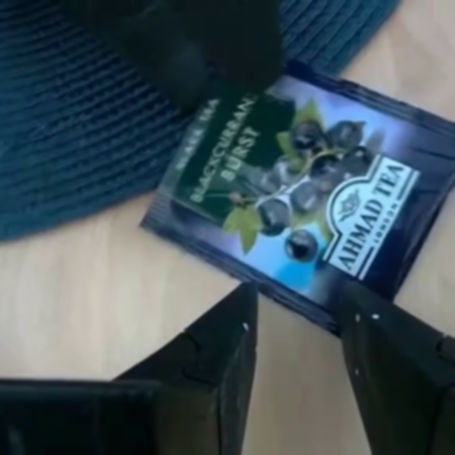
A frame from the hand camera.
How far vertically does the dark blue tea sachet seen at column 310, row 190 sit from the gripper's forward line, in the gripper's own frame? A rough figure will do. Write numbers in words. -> up: three centimetres
